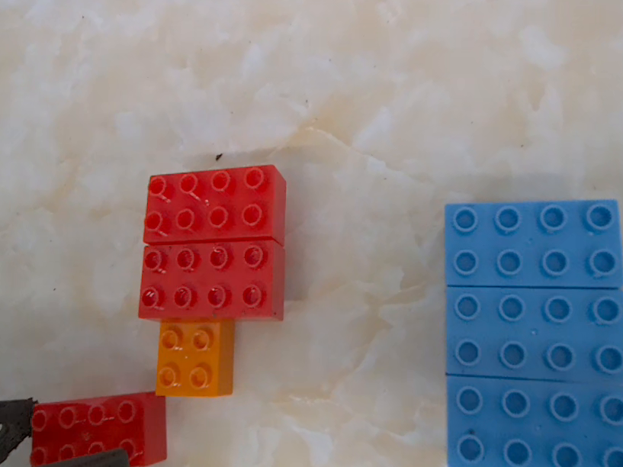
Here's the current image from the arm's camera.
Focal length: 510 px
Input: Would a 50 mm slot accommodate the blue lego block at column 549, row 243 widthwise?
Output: yes
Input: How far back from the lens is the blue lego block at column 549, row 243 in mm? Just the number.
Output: 200
